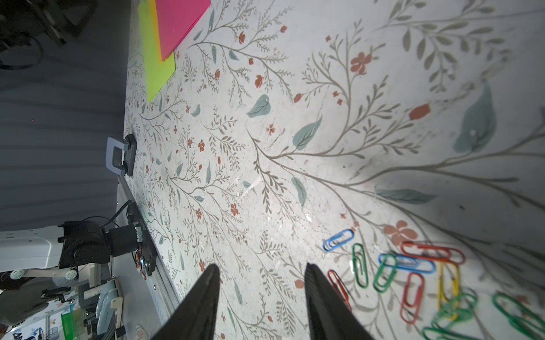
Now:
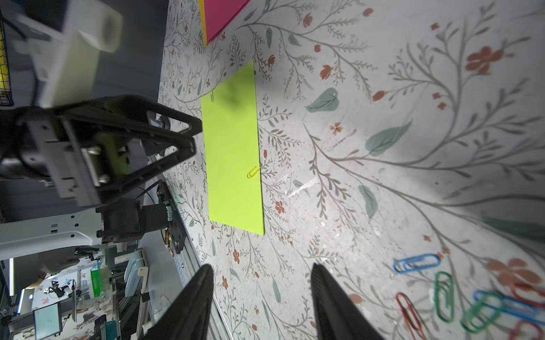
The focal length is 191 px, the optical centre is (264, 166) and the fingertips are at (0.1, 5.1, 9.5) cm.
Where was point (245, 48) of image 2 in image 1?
[195, 64]
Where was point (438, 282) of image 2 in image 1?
[355, 253]
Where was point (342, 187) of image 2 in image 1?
[280, 182]
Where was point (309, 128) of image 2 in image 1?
[251, 131]
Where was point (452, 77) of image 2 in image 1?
[344, 78]
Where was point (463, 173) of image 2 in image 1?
[359, 155]
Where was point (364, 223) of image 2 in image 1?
[298, 211]
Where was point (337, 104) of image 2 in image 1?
[269, 108]
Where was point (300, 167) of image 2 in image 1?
[247, 169]
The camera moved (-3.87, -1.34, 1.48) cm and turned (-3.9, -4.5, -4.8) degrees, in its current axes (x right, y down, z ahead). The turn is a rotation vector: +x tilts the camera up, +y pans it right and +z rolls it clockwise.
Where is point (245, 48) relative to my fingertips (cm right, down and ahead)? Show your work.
Match in image 1: (195, 64)
Lens distortion: small
Corrected for the turn = (195, 64) rotated by (3.9, 4.5, 4.8) degrees = (218, 44)
Shift in x = 218 - 245 = -27 px
Pixels from centre = 218 - 264 = -46 px
Depth = (focal length · move right - pixels from centre · move ahead) / shift = (191 · (-3.87) - (-46) · 1.48) / (-27) = (-739.17 - (-68.08)) / (-27) = -671.09 / (-27) = 24.9 cm
Right of the camera ≈ -2.4 cm
Down from the camera ≈ -14.5 cm
From the fingertips = (right, down, depth) - fingertips = (-2.4, -14.5, 24.9) - (0.1, 5.1, 9.5) = (-2.5, -19.6, 15.4) cm
Is that point where the fingertips would close? no
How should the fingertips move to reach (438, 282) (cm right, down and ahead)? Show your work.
Match in image 1: (355, 253)
Lens distortion: small
Corrected for the turn = (355, 253) rotated by (3.9, 4.5, 4.8) degrees = (364, 249)
Shift in x = 364 - 438 = -74 px
Pixels from centre = 364 - 264 = 100 px
Depth = (focal length · move right - pixels from centre · move ahead) / shift = (191 · (-3.87) - 100 · 1.48) / (-74) = (-739.17 - 148) / (-74) = -887.17 / (-74) = 12.0 cm
Right of the camera ≈ 11.0 cm
Down from the camera ≈ 6.8 cm
From the fingertips = (right, down, depth) - fingertips = (11.0, 6.8, 12.0) - (0.1, 5.1, 9.5) = (10.9, 1.7, 2.5) cm
Is that point where the fingertips would close? no
